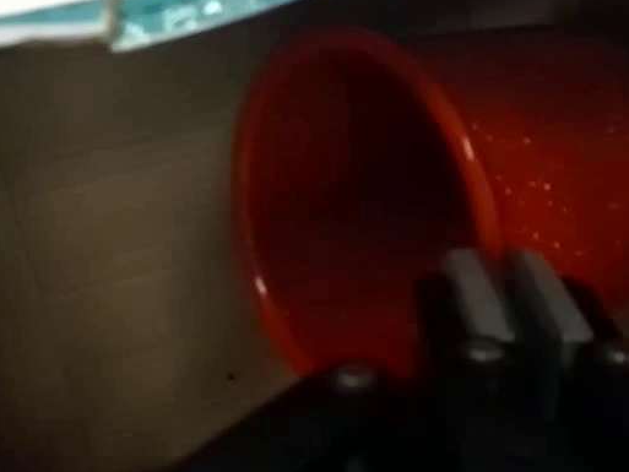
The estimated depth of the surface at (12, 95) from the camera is 0.291 metres.
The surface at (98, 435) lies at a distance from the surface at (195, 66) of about 0.133 metres.
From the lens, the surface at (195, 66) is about 0.293 metres away.
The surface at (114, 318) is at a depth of 0.310 metres.
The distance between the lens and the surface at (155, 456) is 0.322 metres.
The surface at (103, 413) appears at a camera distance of 0.317 metres.
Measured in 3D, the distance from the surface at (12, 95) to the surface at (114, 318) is 0.081 metres.
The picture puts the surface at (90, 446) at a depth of 0.319 metres.
